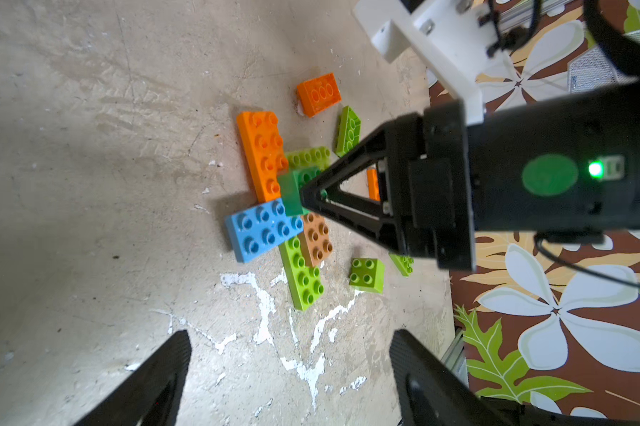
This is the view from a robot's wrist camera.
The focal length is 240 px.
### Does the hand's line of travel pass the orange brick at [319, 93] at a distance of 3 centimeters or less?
no

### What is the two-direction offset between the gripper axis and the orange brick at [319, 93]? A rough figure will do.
right by 3 centimeters, up by 7 centimeters

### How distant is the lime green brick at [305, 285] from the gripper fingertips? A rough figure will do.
12 centimeters

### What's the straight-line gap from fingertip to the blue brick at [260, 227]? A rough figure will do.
9 centimeters

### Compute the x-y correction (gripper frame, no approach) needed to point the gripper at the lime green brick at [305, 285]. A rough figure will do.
right by 1 centimeter, down by 6 centimeters

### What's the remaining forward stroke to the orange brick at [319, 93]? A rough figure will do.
22 centimeters

